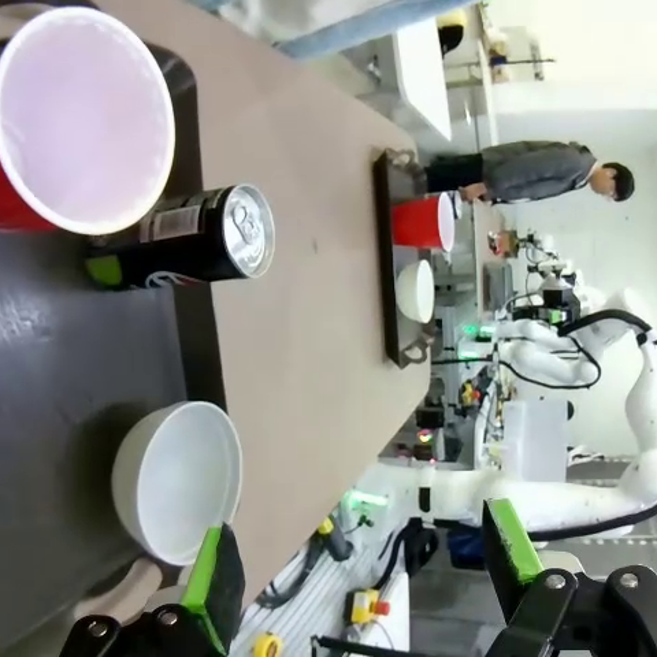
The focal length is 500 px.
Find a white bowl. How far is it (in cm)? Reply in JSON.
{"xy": [415, 284], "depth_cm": 90.7}
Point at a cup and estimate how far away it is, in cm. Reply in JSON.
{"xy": [424, 225], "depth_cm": 88.8}
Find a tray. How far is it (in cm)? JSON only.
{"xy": [32, 368], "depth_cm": 27.3}
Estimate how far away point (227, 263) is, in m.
0.270
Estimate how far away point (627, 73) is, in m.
3.390
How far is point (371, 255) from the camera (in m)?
0.858
